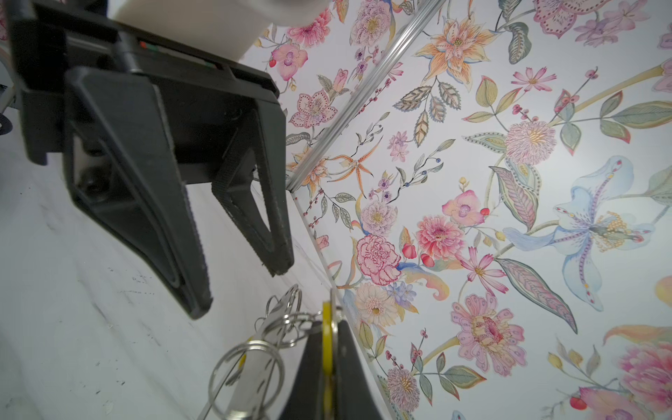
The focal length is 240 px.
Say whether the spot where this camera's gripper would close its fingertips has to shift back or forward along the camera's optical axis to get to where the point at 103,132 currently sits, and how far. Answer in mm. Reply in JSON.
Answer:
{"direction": "back", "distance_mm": 21}

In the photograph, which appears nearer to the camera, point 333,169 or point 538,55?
point 538,55

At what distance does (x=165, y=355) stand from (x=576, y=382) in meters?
0.717

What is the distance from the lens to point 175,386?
1.128 ft

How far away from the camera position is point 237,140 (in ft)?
0.431

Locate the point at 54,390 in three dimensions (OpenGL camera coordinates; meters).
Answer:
(-0.315, -0.208, -0.272)

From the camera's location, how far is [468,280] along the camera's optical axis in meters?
0.568

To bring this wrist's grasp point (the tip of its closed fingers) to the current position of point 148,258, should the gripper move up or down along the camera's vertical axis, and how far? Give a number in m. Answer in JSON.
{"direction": "up", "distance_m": 0.028}

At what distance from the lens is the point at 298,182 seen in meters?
1.000

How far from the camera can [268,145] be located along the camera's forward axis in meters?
0.119

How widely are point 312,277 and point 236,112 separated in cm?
64.2

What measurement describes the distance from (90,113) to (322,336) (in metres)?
0.105

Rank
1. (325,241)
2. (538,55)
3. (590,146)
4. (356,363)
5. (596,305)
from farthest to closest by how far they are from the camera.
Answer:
(325,241) → (538,55) → (590,146) → (596,305) → (356,363)

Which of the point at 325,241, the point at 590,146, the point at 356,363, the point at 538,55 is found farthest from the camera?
the point at 325,241

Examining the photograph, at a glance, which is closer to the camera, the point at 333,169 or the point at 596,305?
the point at 596,305

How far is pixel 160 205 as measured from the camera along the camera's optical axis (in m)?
0.078

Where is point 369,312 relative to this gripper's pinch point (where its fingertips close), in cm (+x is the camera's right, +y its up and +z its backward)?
(12.6, -27.1, -61.7)

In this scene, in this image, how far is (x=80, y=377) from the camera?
29.0 centimetres

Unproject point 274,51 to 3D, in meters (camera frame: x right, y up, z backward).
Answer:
(-0.145, 0.379, -0.644)

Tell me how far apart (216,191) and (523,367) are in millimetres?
665

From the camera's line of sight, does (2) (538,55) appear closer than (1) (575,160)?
No

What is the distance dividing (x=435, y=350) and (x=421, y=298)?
0.115 m

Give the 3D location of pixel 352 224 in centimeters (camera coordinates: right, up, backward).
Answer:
(8.4, -8.3, -80.6)

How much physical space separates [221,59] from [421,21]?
85.5cm

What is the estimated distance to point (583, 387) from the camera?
1.402 feet

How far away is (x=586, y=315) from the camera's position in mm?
440

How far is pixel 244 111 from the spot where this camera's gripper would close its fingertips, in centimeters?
10.7
